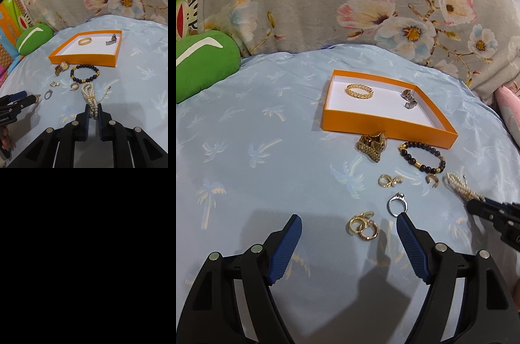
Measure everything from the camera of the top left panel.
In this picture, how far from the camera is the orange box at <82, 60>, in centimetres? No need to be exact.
Around 20 centimetres.

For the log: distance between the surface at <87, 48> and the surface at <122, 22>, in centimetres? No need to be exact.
Around 28 centimetres.

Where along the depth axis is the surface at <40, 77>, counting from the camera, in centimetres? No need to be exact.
Around 24 centimetres.

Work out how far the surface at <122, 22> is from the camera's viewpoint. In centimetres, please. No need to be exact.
Around 32 centimetres.

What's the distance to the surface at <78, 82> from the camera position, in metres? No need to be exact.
Around 0.17 metres.

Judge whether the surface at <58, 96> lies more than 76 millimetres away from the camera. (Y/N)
Y.

